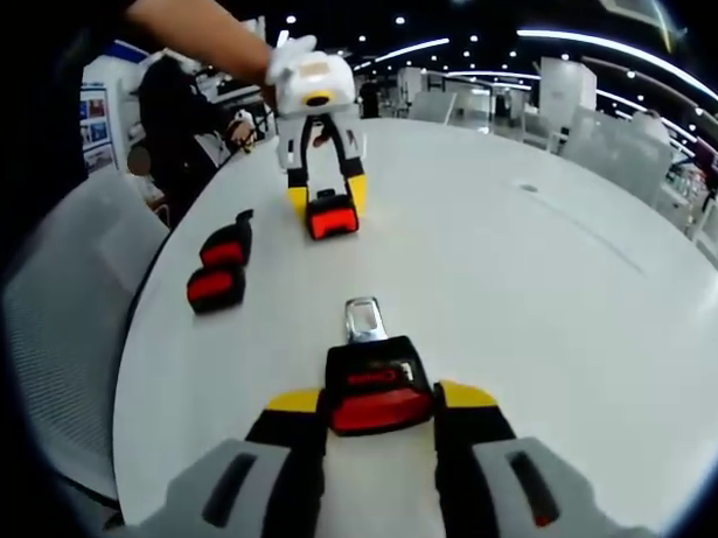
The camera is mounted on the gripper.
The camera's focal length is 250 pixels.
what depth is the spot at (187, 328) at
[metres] Its depth is about 0.174 metres.
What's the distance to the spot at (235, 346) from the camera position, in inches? Roughly 6.2 inches from the viewpoint.
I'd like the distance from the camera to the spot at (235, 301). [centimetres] That's 18.6 centimetres.
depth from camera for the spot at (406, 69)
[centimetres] Maybe 458.1 centimetres.
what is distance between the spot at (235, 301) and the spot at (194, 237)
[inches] My estimate is 8.5 inches.
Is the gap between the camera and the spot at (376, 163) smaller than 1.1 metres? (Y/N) Y
